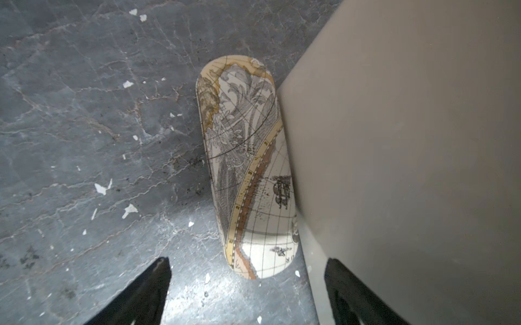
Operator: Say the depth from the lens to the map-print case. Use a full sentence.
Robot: From the viewpoint of this photo, the map-print case is 12.9 cm away.
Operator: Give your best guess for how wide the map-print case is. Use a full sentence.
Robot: For the map-print case, the width is 5.9 cm.
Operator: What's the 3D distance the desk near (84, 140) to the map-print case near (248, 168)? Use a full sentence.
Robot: The distance of the desk from the map-print case is about 12.0 cm.
